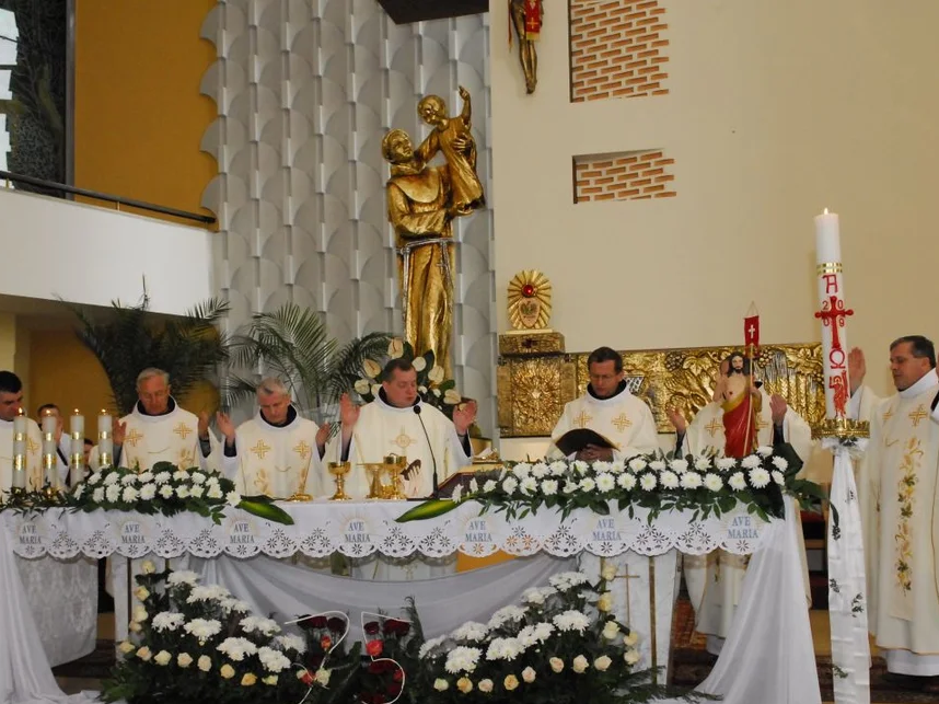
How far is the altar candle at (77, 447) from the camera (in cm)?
584.0
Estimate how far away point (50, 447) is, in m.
5.66
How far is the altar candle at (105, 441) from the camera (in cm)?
574.2
